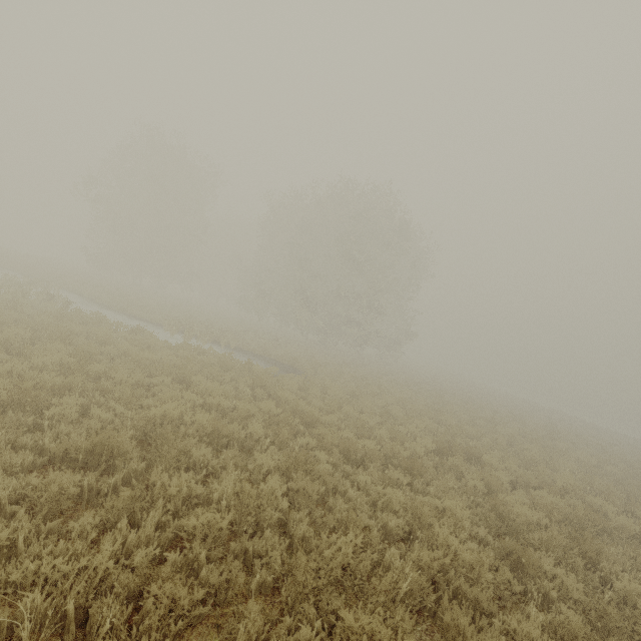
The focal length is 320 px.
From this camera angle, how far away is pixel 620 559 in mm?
6324

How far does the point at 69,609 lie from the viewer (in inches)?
107

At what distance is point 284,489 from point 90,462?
9.97ft

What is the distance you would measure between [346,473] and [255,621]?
4.13 metres

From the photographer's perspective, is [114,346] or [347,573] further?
[114,346]

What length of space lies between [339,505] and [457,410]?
1607 centimetres

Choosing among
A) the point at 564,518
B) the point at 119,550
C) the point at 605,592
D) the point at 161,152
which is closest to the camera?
the point at 119,550

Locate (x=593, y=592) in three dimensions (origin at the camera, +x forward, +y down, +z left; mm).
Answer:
(5473, 4643, -4660)

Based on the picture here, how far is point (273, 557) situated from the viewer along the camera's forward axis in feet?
12.8

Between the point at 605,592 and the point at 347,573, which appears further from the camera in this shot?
the point at 605,592

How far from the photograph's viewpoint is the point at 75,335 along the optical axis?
10938 millimetres

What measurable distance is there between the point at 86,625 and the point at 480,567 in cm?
487

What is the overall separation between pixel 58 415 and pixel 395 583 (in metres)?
6.41

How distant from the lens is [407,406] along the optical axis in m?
15.5

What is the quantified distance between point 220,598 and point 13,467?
3309 mm

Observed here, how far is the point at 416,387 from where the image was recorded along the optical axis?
79.1 feet

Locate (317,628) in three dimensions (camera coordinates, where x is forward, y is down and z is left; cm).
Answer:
(329, 316, 3)

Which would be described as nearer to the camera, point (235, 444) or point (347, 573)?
point (347, 573)

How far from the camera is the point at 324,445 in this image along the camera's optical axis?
7.75 meters

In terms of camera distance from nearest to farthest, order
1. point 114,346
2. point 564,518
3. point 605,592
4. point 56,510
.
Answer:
point 56,510 → point 605,592 → point 564,518 → point 114,346

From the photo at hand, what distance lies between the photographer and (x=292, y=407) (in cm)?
977
